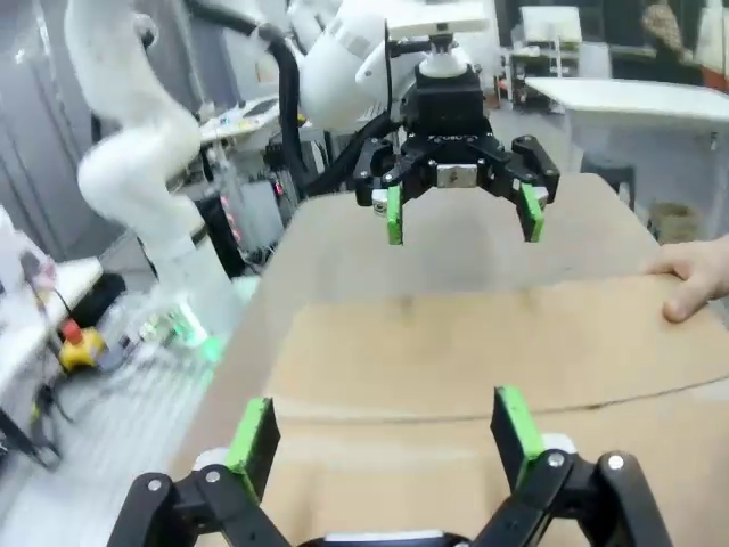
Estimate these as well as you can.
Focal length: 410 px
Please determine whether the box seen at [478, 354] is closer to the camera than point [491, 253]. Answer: yes
